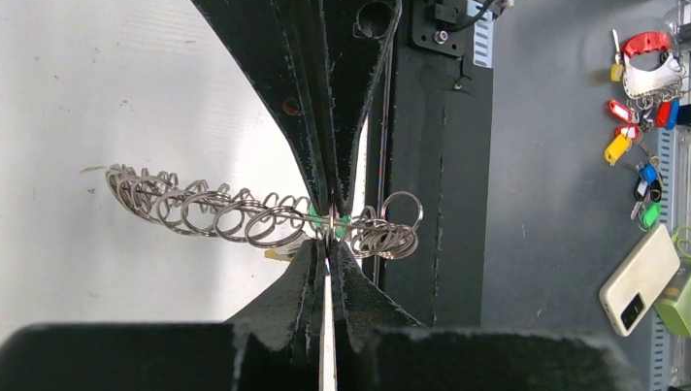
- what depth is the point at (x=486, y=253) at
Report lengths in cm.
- 47.9 centimeters.
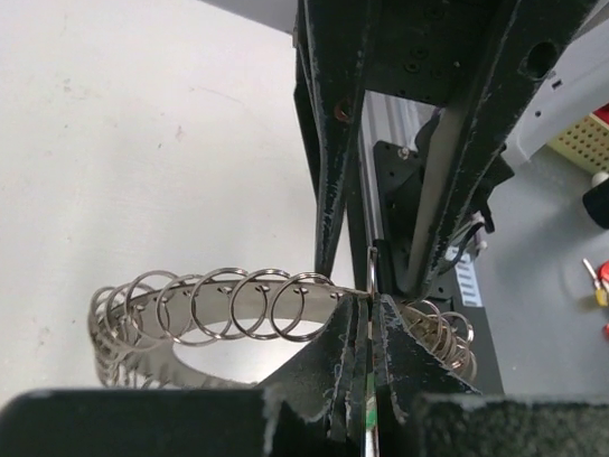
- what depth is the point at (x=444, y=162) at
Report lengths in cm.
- 14.3 centimeters.
